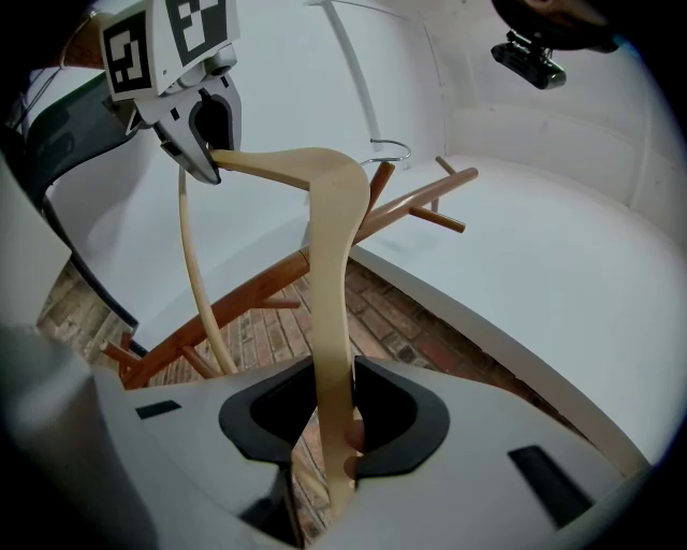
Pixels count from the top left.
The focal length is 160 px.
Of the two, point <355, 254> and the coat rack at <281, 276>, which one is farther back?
point <355, 254>
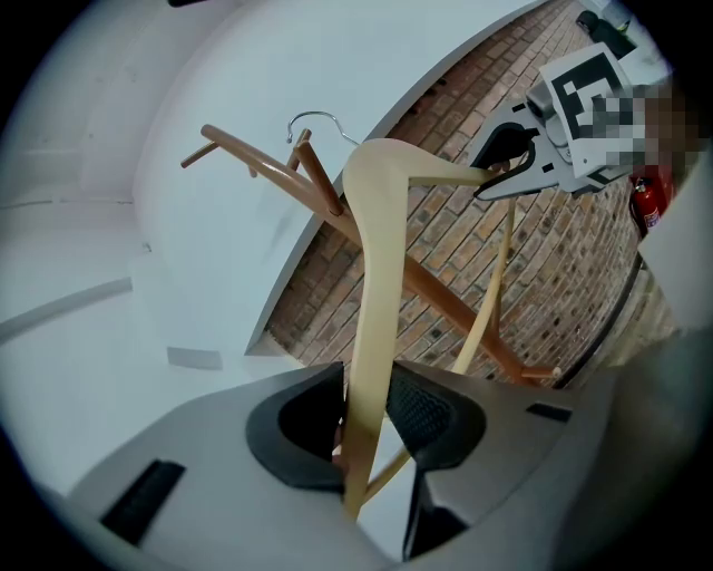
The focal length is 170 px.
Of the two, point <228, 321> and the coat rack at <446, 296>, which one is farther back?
point <228, 321>
